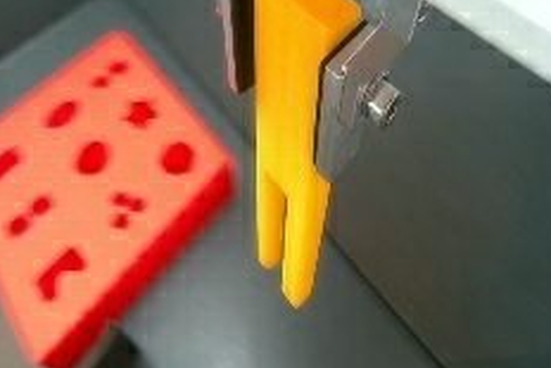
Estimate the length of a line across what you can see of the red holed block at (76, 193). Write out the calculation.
True span ≈ 23.5 cm
Edge pixels: (7, 113), (150, 278)
Span in the image = √((150 - 7)² + (278 - 113)²) = 218 px
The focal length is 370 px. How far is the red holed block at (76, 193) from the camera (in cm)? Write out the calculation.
Distance = focal length · true span / span in the image = 370 · 23.5 / 218 = 39.9 cm
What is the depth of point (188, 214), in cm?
39.0
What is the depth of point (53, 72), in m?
0.530
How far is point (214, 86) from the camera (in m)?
0.493
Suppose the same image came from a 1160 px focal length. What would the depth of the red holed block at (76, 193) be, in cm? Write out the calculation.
Distance = focal length · true span / span in the image = 1160 · 23.5 / 218 = 125.0 cm
